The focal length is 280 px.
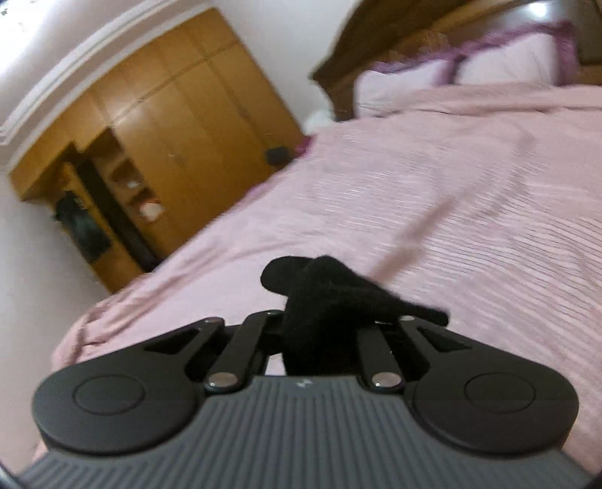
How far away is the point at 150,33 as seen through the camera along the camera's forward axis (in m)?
2.068

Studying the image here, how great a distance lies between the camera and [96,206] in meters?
2.462

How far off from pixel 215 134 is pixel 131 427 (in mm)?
2883

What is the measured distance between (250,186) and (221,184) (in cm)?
30.1

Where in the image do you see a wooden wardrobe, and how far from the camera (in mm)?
(180, 131), 2450 mm

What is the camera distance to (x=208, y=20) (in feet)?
7.411

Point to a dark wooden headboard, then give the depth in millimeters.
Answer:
(414,34), 886 millimeters

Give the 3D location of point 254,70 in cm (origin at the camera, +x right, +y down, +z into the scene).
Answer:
(-55.2, -173.6, 255.0)

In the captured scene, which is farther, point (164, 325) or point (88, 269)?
point (88, 269)

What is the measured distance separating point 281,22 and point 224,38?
3.509 feet

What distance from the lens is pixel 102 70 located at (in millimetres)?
1971

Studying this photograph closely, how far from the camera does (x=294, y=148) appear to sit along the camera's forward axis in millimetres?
2836

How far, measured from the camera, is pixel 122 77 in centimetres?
210.0

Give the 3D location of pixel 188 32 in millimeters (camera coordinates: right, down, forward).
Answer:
(-1280, -2193, 2228)

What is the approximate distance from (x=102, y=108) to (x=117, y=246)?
152.8 centimetres

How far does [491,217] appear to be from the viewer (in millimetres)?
300

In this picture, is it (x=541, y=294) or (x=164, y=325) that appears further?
(x=164, y=325)

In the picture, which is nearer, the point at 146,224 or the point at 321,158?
the point at 321,158

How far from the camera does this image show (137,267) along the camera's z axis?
2.705 meters
